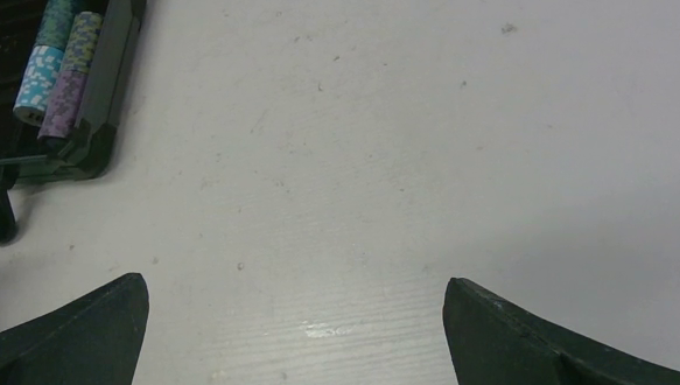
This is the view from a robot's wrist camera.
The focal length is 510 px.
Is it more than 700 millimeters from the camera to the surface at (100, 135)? No.
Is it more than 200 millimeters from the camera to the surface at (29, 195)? Yes.
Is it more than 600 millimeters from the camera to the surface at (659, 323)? No.
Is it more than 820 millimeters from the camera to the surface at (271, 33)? No.
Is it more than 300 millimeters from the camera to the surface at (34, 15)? Yes.
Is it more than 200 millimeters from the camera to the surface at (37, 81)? Yes.
